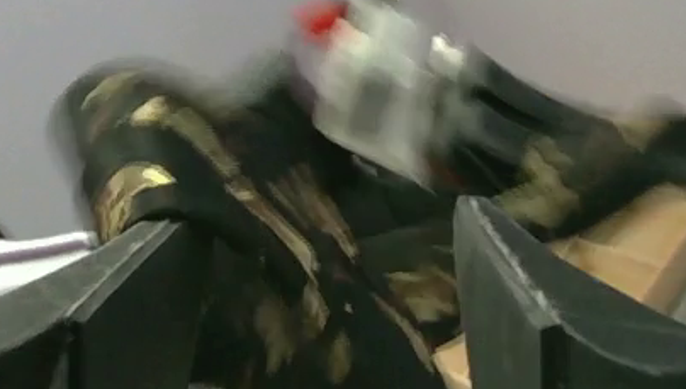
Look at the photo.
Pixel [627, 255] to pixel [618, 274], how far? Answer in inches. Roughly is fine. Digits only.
1
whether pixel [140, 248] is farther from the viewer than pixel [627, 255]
Nope
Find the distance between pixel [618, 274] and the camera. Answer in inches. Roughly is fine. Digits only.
33
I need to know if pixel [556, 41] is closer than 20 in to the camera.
Nope
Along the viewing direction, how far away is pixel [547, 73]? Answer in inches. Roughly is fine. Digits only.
42
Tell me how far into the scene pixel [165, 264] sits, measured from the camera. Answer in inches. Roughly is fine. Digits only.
5
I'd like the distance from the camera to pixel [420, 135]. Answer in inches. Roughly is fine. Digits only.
12
